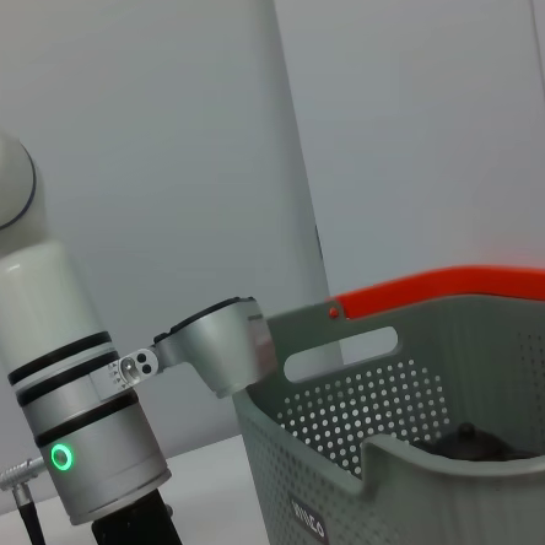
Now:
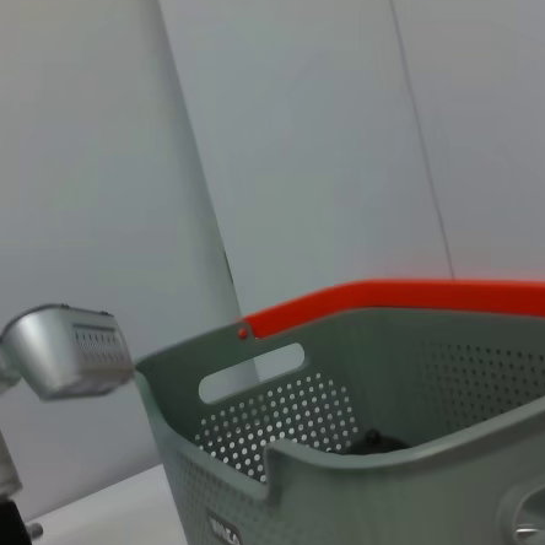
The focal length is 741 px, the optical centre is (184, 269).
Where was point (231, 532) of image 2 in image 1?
[315, 519]
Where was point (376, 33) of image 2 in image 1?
out of view
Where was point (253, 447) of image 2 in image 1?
[337, 430]
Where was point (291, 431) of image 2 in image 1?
[378, 417]
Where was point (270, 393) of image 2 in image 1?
[358, 376]
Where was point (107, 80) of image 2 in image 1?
[206, 41]
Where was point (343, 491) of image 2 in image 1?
[448, 497]
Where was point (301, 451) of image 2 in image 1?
[404, 449]
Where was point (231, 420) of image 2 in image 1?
[315, 401]
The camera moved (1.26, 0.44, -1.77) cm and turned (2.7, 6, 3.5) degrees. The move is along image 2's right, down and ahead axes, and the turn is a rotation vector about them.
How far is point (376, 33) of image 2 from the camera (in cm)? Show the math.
Match in image 1: out of view, so can't triangulate
Depth by eye: about 61.9 cm
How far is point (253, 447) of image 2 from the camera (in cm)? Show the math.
Match in image 1: (337, 430)
Lens distortion: small
With the camera's turn undone = (337, 430) rotated by (-2.7, -6, -3.5) degrees = (269, 457)
Parallax in x = 269 - 253 = 16 px
Pixels from centre = 269 - 184 = 85 px
Depth = (focal length * move right - pixels from centre * move ahead) / parallax = (741 * 1.26 - 85 * (-1.77)) / 16 = (933.66 - (-150.45)) / 16 = 1084.11 / 16 = 67.8 cm
